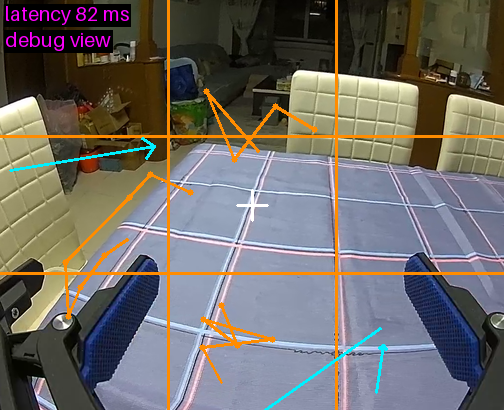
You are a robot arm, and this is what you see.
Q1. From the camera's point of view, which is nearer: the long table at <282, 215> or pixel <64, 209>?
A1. long table at <282, 215>

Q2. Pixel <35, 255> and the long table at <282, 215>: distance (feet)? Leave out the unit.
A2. 2.1

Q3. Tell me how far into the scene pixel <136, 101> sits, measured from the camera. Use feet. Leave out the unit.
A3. 7.5

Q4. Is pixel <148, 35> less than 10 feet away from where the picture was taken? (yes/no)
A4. Yes.

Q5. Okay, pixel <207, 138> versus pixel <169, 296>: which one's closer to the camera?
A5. pixel <169, 296>

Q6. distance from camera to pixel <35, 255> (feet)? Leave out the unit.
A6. 2.0

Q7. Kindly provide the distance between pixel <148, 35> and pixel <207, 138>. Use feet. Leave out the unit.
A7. 4.2

